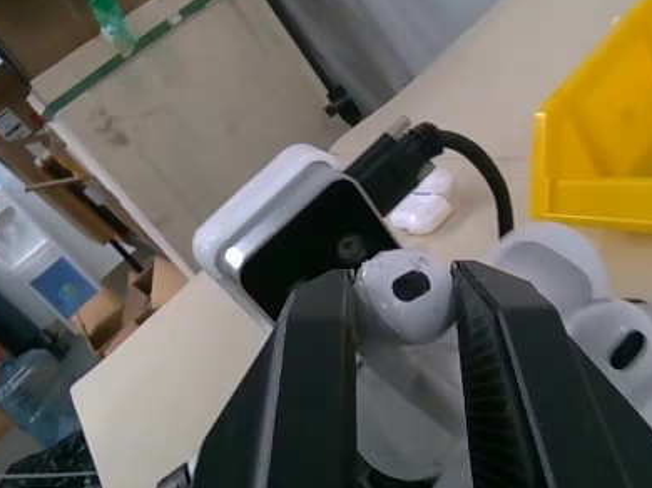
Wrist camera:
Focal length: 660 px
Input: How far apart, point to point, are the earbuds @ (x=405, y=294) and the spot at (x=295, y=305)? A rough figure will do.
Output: 2 cm.
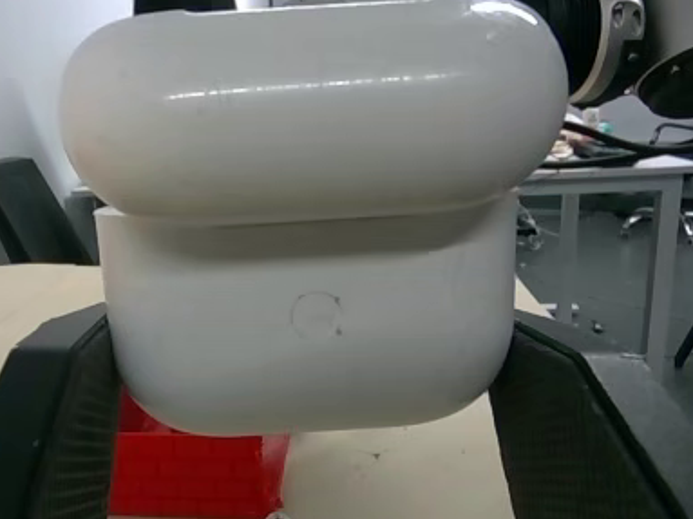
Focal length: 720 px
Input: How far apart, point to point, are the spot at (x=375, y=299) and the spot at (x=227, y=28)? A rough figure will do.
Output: 3 cm.
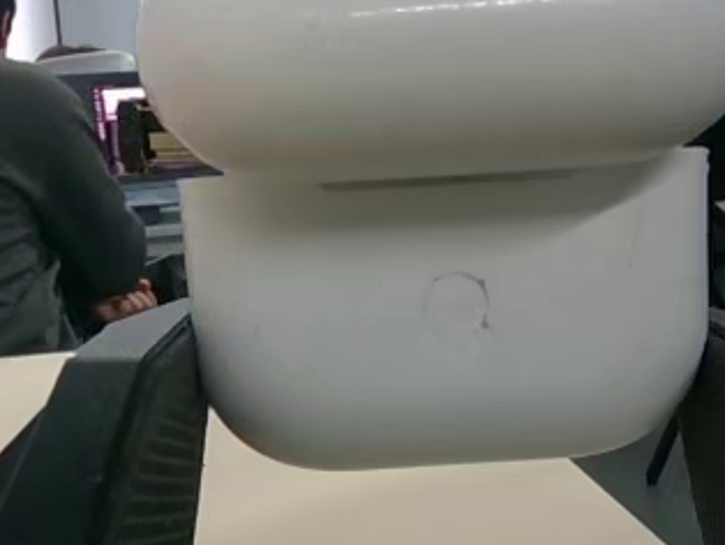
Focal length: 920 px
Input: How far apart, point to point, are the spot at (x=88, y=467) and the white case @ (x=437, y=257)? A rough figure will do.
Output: 4 cm.
